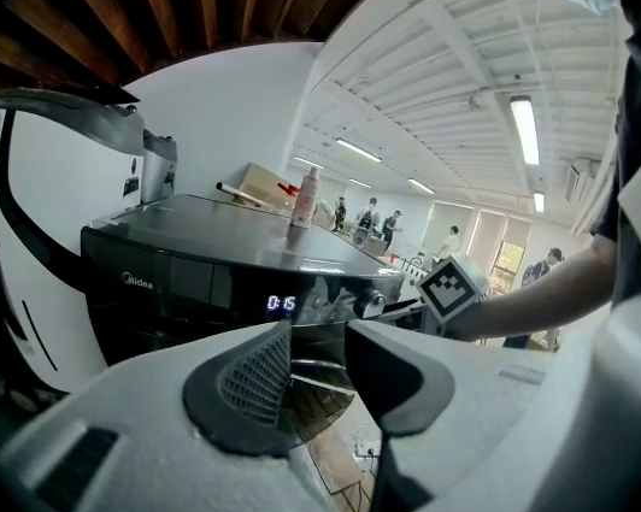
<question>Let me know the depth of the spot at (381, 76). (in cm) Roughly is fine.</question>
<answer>150 centimetres.</answer>
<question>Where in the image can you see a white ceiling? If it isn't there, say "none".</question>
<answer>(417, 87)</answer>
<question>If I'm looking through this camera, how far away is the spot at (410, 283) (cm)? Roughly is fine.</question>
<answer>269 centimetres.</answer>
